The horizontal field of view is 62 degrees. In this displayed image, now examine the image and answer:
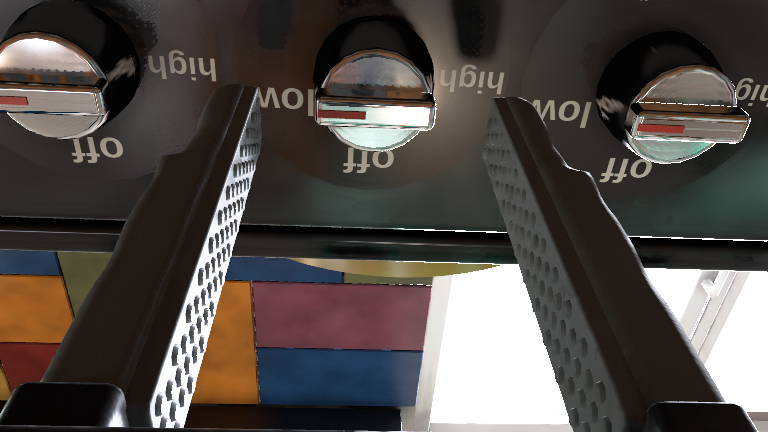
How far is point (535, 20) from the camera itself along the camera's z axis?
188 millimetres

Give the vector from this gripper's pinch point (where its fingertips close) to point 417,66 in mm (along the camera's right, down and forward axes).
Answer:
(11, -16, 6)

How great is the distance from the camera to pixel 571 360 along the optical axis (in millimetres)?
98

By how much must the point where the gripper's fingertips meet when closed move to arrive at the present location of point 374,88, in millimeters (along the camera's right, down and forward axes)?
(0, -10, 8)

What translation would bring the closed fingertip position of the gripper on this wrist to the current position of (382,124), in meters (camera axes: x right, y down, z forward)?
(0.002, 0.000, 0.007)

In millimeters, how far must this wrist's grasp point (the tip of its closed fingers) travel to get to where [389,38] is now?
25

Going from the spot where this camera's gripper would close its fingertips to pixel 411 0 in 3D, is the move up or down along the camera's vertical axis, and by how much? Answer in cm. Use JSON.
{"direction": "up", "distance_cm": 3.7}

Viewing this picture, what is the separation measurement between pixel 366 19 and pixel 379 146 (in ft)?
0.118

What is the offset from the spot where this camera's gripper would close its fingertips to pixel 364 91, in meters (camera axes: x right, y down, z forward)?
(-0.003, -0.009, 0.007)

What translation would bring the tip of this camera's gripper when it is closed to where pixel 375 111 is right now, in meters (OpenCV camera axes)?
(0.000, -0.003, 0.004)

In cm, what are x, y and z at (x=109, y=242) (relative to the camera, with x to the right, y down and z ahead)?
(-9.6, 0.9, 22.5)

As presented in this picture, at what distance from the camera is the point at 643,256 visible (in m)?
0.237

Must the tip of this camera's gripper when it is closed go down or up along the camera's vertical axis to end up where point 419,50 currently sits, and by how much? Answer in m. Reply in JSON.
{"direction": "up", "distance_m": 0.022}

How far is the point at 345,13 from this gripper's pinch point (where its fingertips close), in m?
0.039

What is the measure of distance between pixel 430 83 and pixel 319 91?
0.031 m

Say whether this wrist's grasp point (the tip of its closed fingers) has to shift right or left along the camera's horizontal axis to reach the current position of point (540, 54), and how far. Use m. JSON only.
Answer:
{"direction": "right", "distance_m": 0.049}

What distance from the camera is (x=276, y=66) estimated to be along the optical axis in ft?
0.633

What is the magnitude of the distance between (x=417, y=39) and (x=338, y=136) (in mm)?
36

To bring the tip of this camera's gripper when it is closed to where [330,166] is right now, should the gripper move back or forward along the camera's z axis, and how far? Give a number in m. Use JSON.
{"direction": "forward", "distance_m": 0.046}

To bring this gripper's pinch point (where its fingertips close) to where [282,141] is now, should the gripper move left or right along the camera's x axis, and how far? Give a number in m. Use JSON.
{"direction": "left", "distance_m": 0.030}
